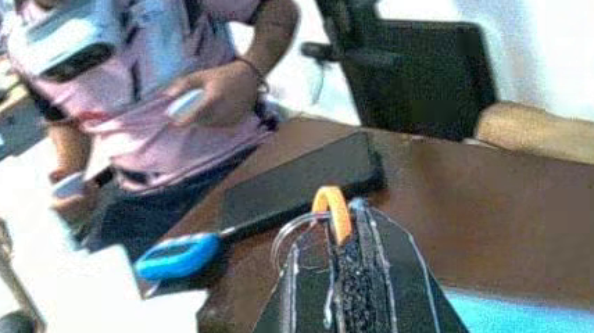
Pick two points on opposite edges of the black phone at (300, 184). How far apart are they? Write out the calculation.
Actual span ≈ 15.6 cm
Edge pixels: (223, 213), (378, 156)
Span in the image = √((378 - 223)² + (213 - 156)²) = 165 px
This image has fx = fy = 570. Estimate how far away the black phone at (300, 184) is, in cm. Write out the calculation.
Distance = focal length × actual span / span in the image = 570 × 15.6 / 165 = 53.9 cm
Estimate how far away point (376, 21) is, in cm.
94.3
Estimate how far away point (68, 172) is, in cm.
106.5
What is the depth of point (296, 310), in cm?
7.8
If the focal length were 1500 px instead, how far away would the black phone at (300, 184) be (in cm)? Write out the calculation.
Distance = focal length × actual span / span in the image = 1500 × 15.6 / 165 = 141.8 cm
